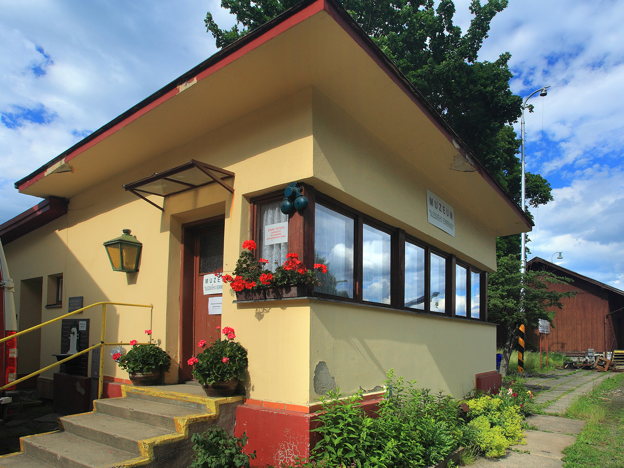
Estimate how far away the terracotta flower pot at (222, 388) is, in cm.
473.8
